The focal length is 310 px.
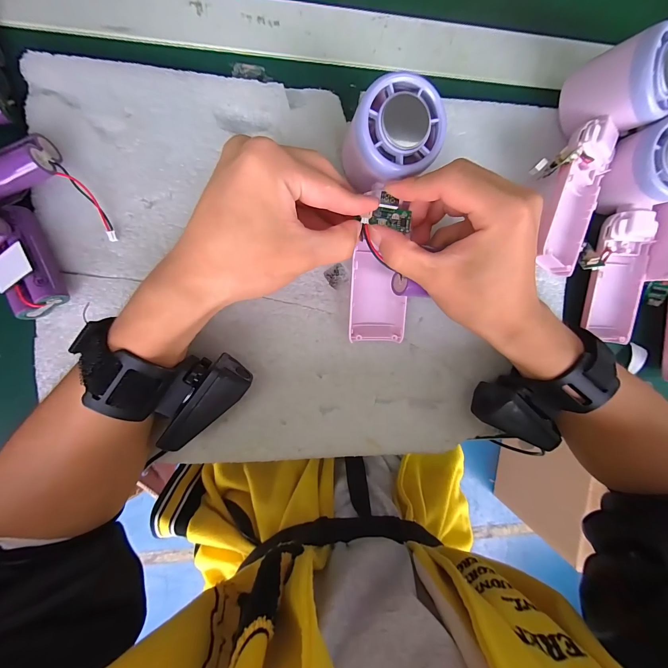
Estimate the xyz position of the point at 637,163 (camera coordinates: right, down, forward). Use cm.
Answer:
(21.5, -12.1, 21.7)

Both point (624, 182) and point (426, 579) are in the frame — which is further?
point (426, 579)

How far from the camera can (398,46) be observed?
23.9cm

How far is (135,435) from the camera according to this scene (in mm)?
199

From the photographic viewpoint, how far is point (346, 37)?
0.235 metres

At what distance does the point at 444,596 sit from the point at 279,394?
0.201 m

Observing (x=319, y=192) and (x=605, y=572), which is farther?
(x=605, y=572)

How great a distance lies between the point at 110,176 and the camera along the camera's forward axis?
0.212m

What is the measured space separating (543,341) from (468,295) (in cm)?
6.2

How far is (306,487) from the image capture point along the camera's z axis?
369mm

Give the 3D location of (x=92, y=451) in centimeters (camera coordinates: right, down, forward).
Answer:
(-14.4, 7.1, 18.3)

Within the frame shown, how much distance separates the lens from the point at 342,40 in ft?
0.769

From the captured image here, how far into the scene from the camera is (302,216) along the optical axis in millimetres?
198

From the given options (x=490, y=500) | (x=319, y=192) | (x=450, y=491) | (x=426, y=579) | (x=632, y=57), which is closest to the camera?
(x=319, y=192)

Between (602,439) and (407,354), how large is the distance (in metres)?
0.158

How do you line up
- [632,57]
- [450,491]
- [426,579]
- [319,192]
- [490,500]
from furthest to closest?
[490,500] → [450,491] → [426,579] → [632,57] → [319,192]

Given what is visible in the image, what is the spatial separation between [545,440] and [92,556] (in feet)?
1.049

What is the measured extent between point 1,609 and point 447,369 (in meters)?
0.298

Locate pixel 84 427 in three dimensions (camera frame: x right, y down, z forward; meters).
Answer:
(-0.144, 0.054, 0.176)

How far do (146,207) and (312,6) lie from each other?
0.636 feet

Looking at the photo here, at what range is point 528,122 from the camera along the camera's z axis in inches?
9.63

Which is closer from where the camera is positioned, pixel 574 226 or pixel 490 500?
pixel 574 226

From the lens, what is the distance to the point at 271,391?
239mm
